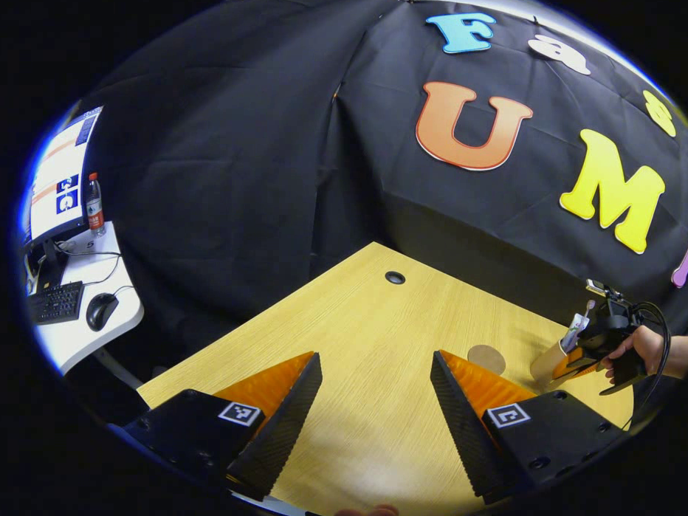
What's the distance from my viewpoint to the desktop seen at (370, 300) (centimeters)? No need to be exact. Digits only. 45
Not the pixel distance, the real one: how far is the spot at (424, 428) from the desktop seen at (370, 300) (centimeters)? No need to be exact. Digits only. 29
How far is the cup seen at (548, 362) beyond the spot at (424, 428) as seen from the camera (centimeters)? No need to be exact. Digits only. 5
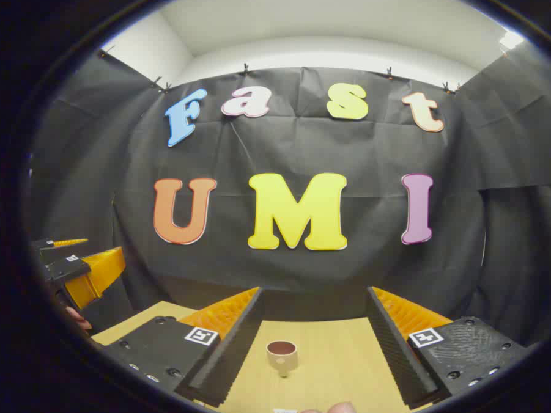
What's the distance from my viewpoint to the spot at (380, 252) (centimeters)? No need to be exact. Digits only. 61
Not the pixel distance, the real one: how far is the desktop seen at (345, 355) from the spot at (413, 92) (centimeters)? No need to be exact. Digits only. 122
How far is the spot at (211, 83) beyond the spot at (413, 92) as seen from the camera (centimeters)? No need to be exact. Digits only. 15
